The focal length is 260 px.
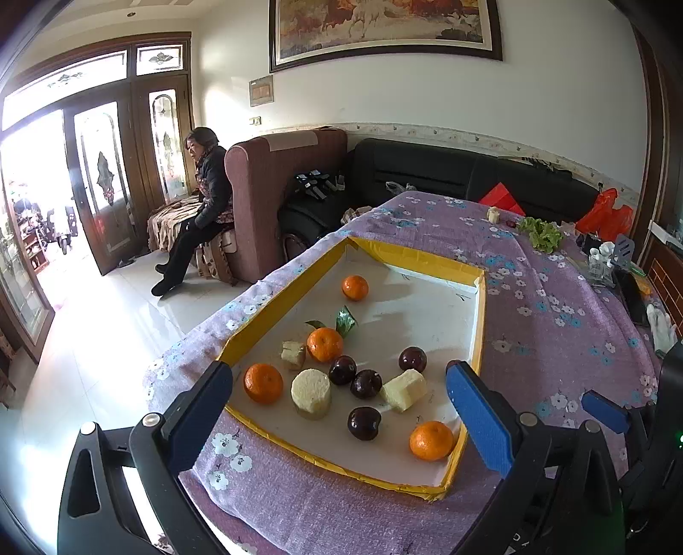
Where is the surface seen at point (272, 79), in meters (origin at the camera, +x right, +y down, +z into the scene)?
(-0.604, -1.878, 1.760)

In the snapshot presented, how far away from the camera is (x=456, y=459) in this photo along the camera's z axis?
0.141m

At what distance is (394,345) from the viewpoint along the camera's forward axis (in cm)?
28.5

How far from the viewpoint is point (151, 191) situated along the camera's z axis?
7.360ft

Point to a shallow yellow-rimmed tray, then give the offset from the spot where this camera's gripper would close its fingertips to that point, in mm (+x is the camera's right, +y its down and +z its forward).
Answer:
[477,323], offset (159, 7, 141)

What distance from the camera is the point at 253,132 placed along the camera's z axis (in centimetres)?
219.5

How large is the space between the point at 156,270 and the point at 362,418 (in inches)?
85.10

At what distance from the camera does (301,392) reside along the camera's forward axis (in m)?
0.206

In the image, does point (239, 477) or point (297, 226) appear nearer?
point (239, 477)

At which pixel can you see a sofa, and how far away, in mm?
(249,206), 1290 mm

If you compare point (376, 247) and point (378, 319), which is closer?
point (378, 319)

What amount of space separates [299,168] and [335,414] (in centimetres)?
149.9

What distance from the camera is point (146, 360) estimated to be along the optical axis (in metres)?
1.134

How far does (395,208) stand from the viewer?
24.95 inches

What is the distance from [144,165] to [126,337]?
78.30 inches

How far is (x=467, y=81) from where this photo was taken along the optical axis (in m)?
1.165

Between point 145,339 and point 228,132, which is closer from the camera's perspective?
point 145,339

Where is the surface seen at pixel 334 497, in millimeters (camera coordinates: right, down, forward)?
(-4, 156, 149)

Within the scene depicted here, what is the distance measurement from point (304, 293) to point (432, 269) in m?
0.193
